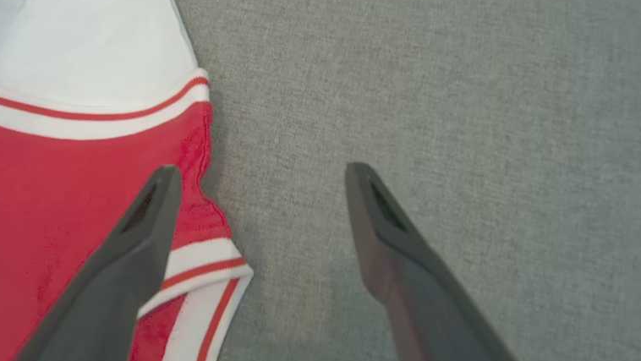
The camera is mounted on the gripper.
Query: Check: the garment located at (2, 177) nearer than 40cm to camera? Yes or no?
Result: Yes.
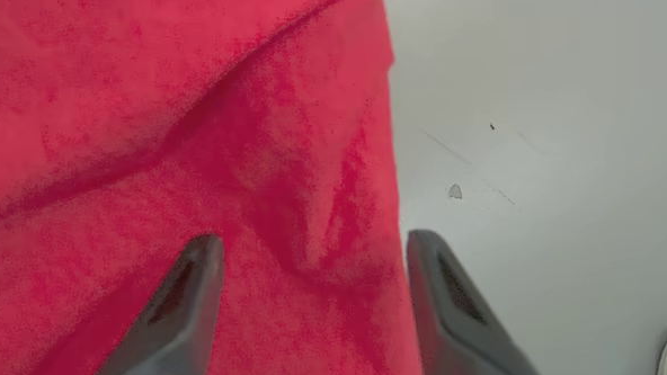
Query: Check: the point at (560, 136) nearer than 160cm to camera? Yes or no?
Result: Yes.
